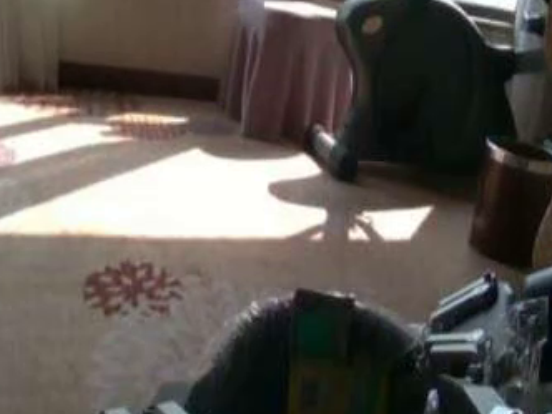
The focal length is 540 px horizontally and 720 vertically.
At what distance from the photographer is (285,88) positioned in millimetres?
2345

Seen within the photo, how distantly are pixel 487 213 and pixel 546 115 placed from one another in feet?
5.523

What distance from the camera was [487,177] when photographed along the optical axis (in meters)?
1.631

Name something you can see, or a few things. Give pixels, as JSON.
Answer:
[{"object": "bin", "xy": [243, 383]}]

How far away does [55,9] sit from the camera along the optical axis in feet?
8.028

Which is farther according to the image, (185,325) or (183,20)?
(183,20)

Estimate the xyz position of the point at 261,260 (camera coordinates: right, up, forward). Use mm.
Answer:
(-34, -102, 1402)

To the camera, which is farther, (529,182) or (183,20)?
(183,20)

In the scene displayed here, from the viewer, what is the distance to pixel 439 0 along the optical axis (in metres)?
2.157

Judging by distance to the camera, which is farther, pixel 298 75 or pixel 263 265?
pixel 298 75

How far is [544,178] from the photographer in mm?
1543

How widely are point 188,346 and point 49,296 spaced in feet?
1.028

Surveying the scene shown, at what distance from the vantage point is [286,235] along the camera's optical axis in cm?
155.9

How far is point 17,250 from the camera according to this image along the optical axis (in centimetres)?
126.5

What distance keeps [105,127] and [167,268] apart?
1028 millimetres

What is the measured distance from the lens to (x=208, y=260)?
136.4cm

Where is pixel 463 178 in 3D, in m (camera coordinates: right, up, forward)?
(0.806, 0.093, 2.291)

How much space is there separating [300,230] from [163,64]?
1.442m
